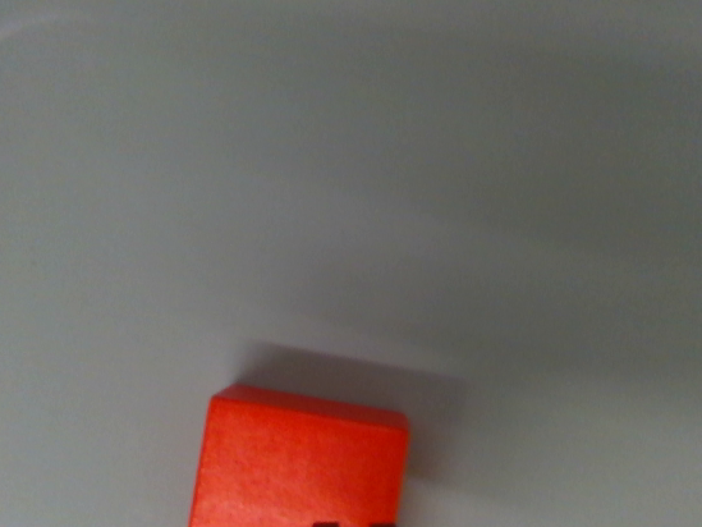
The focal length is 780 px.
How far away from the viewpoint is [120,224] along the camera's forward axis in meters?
0.193

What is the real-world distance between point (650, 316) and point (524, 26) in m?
0.075

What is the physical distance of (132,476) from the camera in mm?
191

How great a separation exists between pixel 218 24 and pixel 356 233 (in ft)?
0.199

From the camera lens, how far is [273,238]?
19.0 cm

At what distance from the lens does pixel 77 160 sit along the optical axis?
7.64 inches

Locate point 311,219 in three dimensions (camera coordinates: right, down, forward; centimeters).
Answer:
(-1.0, -1.1, 19.0)

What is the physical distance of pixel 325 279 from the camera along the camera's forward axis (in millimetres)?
189

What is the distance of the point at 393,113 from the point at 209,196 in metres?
0.049

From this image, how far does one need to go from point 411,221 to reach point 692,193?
0.066 metres

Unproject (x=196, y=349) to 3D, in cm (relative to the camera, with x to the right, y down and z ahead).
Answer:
(-3.8, 2.1, 19.1)

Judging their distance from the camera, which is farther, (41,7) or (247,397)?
(41,7)

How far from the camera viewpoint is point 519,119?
0.187 meters

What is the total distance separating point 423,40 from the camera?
18.9cm

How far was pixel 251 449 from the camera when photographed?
0.167 m

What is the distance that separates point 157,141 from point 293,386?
0.069m

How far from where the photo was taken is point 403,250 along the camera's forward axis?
188mm

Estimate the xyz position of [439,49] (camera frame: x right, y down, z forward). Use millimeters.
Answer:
(21, -51, 189)

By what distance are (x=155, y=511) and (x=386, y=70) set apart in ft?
0.396
